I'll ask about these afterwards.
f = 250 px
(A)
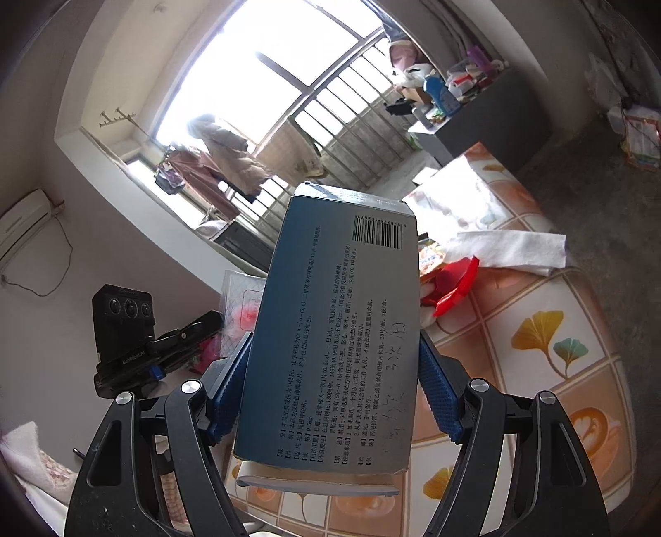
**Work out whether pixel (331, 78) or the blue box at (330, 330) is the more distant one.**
Pixel (331, 78).

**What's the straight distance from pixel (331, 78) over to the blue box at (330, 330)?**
Roughly 93.9 in.

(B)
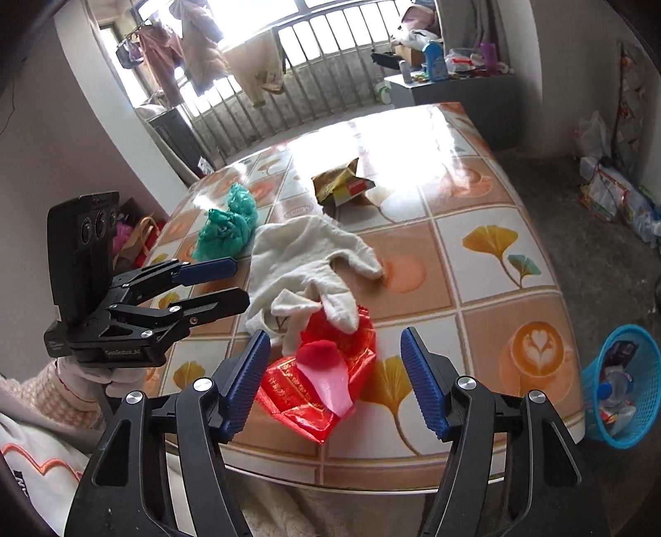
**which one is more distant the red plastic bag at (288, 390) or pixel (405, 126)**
Pixel (405, 126).

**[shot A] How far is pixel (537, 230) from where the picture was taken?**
Roughly 8.7 in.

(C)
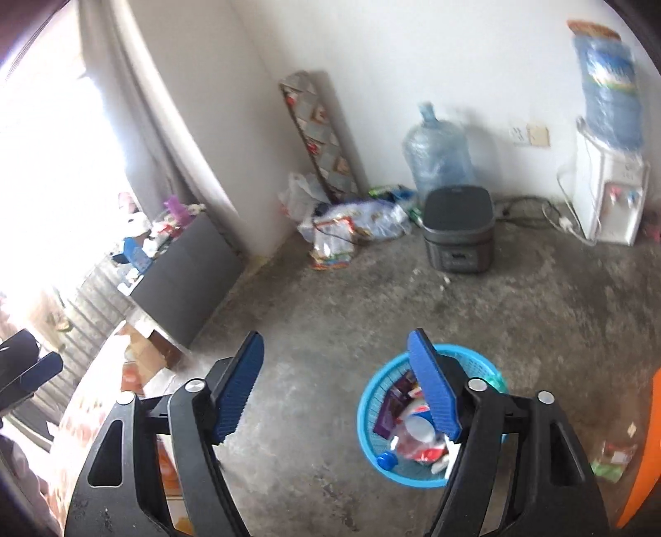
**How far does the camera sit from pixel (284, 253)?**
Roughly 50.3 in.

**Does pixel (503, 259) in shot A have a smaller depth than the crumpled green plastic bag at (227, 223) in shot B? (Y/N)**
Y.

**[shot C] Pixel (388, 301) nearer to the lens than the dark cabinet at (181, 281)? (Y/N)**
Y.

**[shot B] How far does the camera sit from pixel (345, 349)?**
Roughly 6.6 in.

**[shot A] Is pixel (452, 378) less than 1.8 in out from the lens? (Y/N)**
N.

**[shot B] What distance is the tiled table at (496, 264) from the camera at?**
Roughly 7.2 in.

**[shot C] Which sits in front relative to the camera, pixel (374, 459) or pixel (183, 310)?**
Pixel (374, 459).

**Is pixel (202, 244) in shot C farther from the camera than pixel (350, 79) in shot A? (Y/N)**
N.

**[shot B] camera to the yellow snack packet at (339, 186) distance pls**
Roughly 10.9 in.

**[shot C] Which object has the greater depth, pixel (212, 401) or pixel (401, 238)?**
Pixel (401, 238).

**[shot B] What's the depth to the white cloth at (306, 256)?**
Roughly 10.0 in.

